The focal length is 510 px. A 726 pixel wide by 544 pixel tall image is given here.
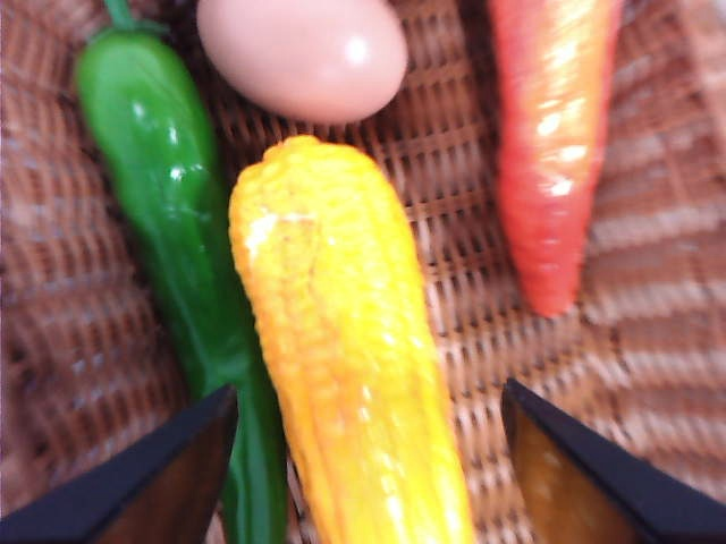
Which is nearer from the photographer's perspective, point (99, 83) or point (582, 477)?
point (582, 477)

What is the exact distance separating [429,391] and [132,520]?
0.239ft

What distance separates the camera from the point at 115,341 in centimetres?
13.9

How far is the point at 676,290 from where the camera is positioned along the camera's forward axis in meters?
0.151

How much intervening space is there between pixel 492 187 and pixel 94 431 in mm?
140

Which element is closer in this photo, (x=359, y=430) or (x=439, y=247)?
(x=359, y=430)

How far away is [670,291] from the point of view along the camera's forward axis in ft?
0.499

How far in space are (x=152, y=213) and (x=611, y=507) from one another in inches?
4.94

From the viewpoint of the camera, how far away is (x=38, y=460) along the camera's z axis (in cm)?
11.5

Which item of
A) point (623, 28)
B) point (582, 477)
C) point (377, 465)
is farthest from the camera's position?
point (623, 28)

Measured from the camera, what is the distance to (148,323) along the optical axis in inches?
5.96

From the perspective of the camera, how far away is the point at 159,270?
0.144m

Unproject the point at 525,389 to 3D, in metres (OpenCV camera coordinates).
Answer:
(0.034, 0.026, 0.113)

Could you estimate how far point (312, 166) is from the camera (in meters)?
0.127

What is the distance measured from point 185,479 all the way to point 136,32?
0.120m

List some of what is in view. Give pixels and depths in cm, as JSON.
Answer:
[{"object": "glossy orange-yellow toy corn cob", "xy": [340, 351], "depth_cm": 12.5}, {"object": "shiny green pepper", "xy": [170, 227], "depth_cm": 14.1}, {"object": "red-orange carrot", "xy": [550, 147], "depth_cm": 14.7}]

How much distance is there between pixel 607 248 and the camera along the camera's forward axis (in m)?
0.166

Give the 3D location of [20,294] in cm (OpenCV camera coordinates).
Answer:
(-8.1, 0.5, 12.0)
